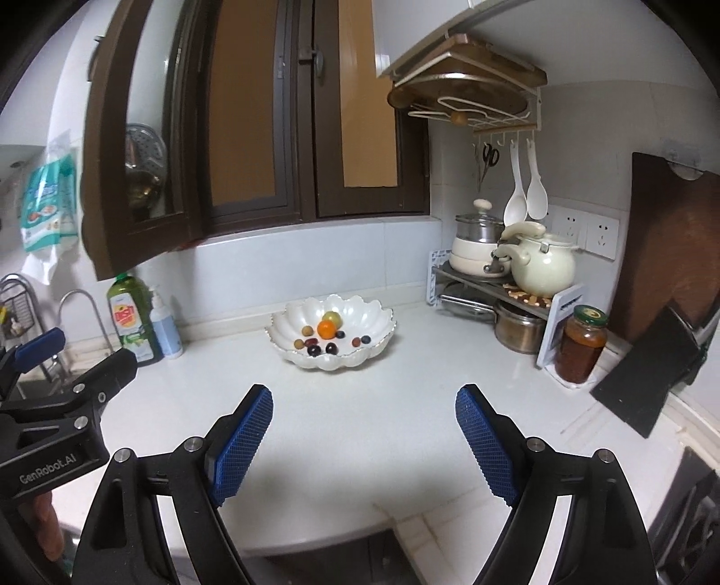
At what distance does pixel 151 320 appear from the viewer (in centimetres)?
52.1

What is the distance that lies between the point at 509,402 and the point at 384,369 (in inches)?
9.83

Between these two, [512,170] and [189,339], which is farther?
[189,339]

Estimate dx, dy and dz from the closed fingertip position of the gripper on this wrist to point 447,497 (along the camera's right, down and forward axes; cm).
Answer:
(10.3, 19.8, 14.7)

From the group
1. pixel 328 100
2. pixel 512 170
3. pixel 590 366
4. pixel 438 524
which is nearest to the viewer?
pixel 438 524

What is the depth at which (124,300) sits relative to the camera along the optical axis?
1.512 feet

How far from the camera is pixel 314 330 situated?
67.0 centimetres

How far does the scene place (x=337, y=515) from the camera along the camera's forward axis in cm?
26.4

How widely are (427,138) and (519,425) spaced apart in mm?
797

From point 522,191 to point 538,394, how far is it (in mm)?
447

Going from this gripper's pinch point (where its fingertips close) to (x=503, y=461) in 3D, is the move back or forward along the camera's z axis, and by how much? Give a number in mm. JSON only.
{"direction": "back", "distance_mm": 57}

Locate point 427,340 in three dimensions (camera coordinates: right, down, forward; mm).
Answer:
(148, 73, 632)

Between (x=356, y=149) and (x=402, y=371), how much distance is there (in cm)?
60.3

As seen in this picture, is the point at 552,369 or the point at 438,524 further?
the point at 552,369

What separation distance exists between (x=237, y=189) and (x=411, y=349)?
0.65 metres

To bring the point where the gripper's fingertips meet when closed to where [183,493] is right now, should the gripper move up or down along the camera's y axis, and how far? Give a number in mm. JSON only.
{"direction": "down", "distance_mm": 16}

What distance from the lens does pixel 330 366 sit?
0.50 m

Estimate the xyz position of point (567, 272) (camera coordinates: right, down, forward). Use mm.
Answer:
(420, -76, 459)

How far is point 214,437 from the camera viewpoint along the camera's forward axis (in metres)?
0.08

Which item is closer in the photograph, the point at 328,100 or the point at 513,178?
the point at 513,178

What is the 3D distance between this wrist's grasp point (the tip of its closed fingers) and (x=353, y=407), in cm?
34.0

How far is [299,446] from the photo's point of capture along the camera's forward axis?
36.6cm

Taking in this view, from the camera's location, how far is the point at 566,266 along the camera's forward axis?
1.499 feet

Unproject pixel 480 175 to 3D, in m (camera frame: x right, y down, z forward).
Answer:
(0.317, -0.365, 0.648)

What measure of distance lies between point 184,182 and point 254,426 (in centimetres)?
64.3

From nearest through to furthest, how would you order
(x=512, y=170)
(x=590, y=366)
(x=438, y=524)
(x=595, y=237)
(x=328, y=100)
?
(x=438, y=524) → (x=590, y=366) → (x=595, y=237) → (x=512, y=170) → (x=328, y=100)

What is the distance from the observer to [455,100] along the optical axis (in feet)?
1.31
